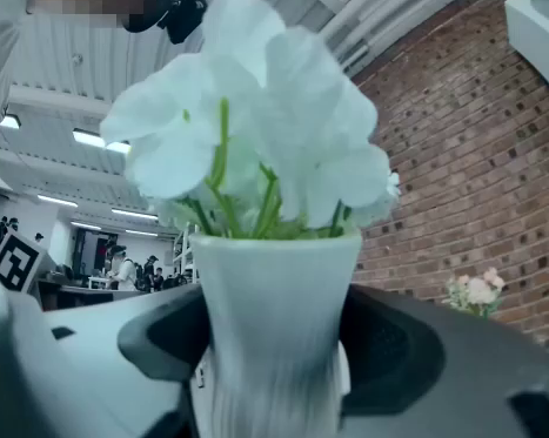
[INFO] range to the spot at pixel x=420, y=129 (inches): 28.4
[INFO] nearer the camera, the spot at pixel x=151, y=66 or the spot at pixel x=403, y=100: spot at pixel x=403, y=100
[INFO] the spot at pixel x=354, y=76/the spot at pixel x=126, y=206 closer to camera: spot at pixel x=354, y=76
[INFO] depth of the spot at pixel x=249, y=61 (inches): 1.8
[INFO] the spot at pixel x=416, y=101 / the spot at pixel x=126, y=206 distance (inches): 226.9
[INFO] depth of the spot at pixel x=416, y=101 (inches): 28.3
